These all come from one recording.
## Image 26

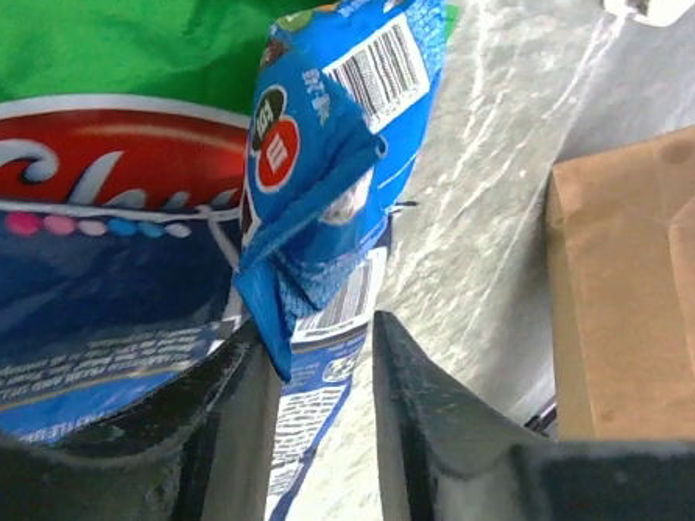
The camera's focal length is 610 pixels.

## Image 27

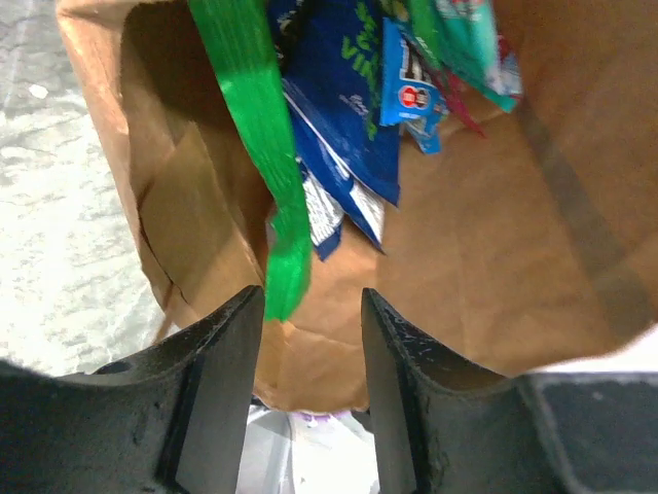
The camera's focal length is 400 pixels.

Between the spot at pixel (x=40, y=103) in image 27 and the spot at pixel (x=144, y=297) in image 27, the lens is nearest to the spot at pixel (x=40, y=103) in image 27.
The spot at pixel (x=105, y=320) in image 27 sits 30 cm from the camera.
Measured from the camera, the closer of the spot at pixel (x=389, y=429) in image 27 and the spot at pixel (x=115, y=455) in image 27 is the spot at pixel (x=115, y=455) in image 27.
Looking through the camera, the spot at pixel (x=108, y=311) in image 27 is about 30 cm away.
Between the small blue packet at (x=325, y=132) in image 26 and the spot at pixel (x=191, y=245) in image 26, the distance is 4 cm.
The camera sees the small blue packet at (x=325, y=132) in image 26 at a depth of 13 cm.
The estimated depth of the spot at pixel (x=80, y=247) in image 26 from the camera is 12 cm.
